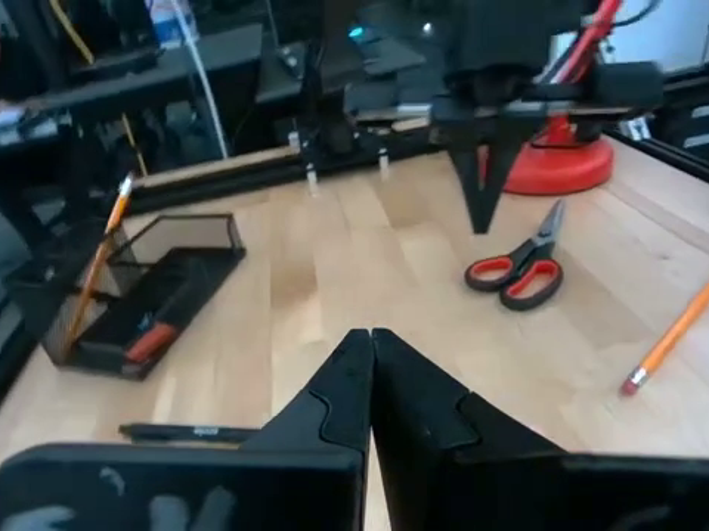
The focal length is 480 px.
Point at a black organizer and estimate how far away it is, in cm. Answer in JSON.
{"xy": [166, 270], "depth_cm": 46.7}
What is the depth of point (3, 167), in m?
1.81
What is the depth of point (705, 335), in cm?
33.0
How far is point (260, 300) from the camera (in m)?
0.47
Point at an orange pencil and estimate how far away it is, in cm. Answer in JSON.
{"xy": [703, 297], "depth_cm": 35.2}
